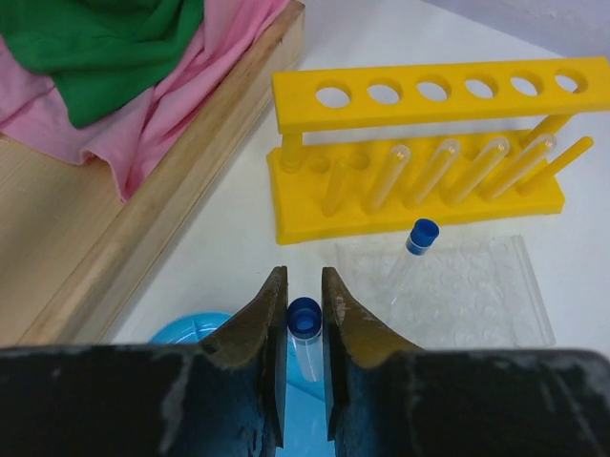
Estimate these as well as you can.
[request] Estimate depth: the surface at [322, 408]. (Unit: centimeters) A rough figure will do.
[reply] It's roughly 22 centimeters from the lens.
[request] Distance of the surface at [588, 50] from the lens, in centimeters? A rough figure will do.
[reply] Close to 38 centimeters.
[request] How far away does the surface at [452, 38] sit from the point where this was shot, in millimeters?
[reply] Its depth is about 378 millimeters.
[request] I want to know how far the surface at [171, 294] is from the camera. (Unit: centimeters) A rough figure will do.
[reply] Its depth is about 25 centimeters.
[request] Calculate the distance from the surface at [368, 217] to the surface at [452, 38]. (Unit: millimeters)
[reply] It comes to 237 millimeters.
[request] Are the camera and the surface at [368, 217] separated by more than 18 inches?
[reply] nope
